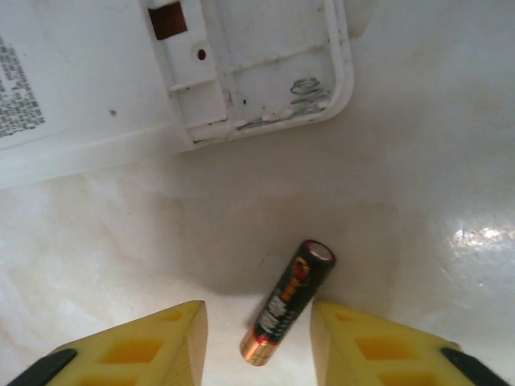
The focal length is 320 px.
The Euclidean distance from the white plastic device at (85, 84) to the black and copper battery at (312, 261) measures 69 millimetres.
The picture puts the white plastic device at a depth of 71 millimetres.
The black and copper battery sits 82 millimetres from the camera.
